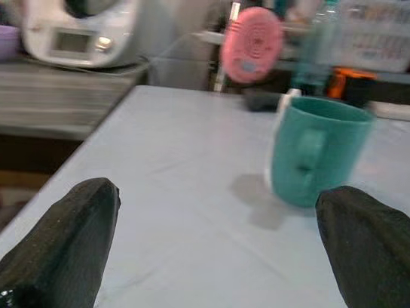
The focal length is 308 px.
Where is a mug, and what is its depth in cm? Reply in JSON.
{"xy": [316, 150], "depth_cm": 25.9}
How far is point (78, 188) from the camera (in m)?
0.088
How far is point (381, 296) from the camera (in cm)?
6.8
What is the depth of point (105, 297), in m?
0.184
